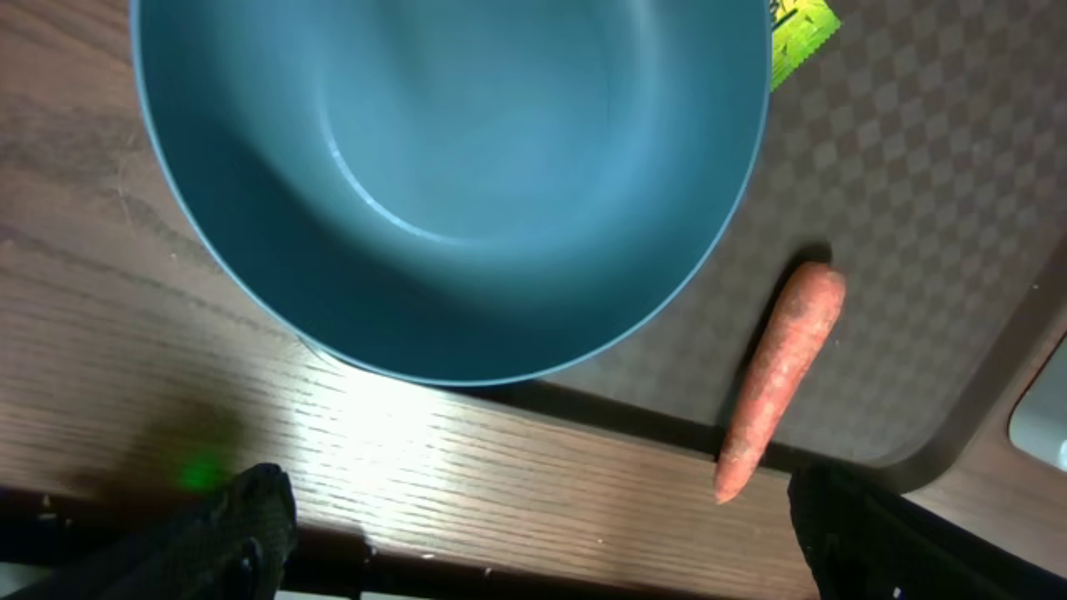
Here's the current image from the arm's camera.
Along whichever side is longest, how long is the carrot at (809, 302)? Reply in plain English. End to end, the carrot at (809, 302) spans about 12.5 centimeters.
